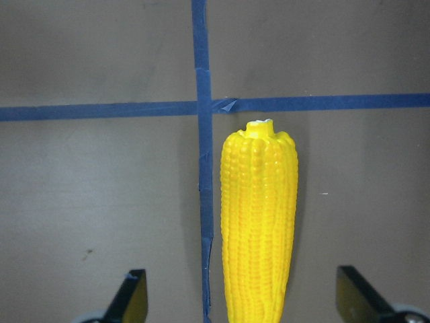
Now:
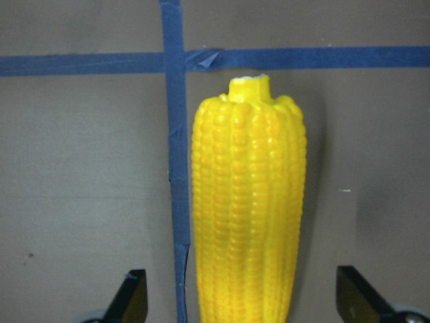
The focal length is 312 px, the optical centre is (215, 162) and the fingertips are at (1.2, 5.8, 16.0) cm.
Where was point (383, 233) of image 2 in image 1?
[352, 223]
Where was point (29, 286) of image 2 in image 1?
[86, 275]
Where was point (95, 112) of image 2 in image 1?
[146, 142]
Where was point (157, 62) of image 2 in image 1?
[192, 108]
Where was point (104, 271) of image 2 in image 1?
[146, 261]
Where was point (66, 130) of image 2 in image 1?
[124, 156]
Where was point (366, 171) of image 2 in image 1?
[338, 179]
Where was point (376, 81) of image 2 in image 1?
[342, 118]
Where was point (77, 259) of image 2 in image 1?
[126, 253]
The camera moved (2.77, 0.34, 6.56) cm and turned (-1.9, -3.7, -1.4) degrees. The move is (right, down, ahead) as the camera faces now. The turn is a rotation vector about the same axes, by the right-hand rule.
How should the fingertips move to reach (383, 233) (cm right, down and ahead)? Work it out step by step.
In image 1: (352, 223)
Lens distortion: small
Corrected for the turn = (352, 223) rotated by (1.9, 3.7, 1.4) degrees = (374, 218)
Parallax in y = 218 − 233 = -15 px
Pixels from centre = 218 − 162 = 56 px
Depth = (focal length × move down − pixels from centre × move ahead) ÷ parallax = (312 × 0.34 − 56 × 6.56) ÷ (-15) = (106.08 − 367.36) ÷ (-15) = -261.28 ÷ (-15) = 17.4 cm
Right of the camera = (x − centre x) × depth ÷ focal length = (383 − 215) × 17.4 ÷ 312 = 9.4 cm
Down from the camera = (y − centre y) × depth ÷ focal length = (233 − 162) × 17.4 ÷ 312 = 4.0 cm
Offset = (right, down, depth) − fingertips = (9.4, 4.0, 17.4) − (1.2, 5.8, 16.0) = (8.2, -1.8, 1.4) cm
Would the fingertips close on that exact spot? no
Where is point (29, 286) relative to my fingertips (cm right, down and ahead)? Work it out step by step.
In image 1: (86, 275)
Lens distortion: small
Corrected for the turn = (86, 275) rotated by (1.9, 3.7, 1.4) degrees = (108, 258)
Parallax in x = 108 − 29 = 79 px
Pixels from centre = 108 − 215 = -107 px
Depth = (focal length × move right − pixels from centre × move ahead) ÷ parallax = (312 × 2.77 − (-107) × 6.56) ÷ 79 = (864.24 − (-701.92)) ÷ 79 = 1566.16 ÷ 79 = 19.8 cm
Right of the camera = (x − centre x) × depth ÷ focal length = (29 − 215) × 19.8 ÷ 312 = -11.8 cm
Down from the camera = (y − centre y) × depth ÷ focal length = (286 − 162) × 19.8 ÷ 312 = 7.9 cm
Offset = (right, down, depth) − fingertips = (-11.8, 7.9, 19.8) − (1.2, 5.8, 16.0) = (-13.0, 2.1, 3.8) cm
Would the fingertips close on that exact spot? no
